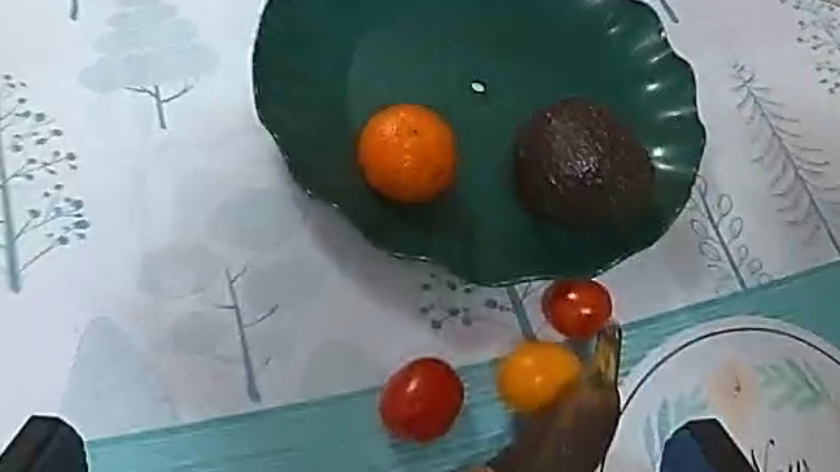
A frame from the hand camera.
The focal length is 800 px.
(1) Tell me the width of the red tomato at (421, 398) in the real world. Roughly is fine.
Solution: 3 centimetres, roughly.
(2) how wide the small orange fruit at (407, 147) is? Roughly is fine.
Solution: My estimate is 4 centimetres.
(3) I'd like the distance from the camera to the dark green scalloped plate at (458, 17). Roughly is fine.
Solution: Roughly 44 centimetres from the viewpoint.
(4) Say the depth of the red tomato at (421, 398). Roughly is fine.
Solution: About 31 centimetres from the camera.
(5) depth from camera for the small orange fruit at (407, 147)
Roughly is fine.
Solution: Approximately 35 centimetres.
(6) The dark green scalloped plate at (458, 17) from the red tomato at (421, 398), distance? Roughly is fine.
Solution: That's roughly 23 centimetres.
